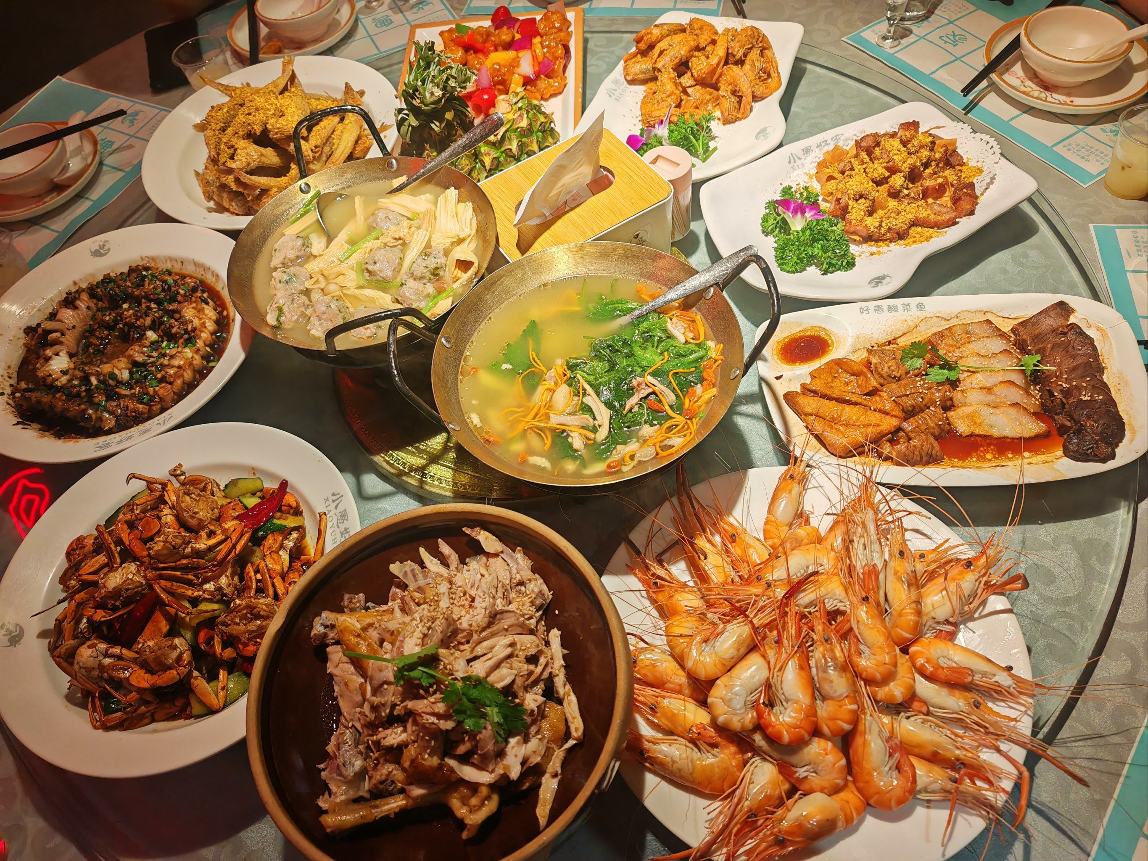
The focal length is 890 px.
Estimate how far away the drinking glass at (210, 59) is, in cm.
120.8
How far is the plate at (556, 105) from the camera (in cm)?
109.5
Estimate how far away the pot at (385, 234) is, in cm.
89.8
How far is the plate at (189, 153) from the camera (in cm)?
108.5
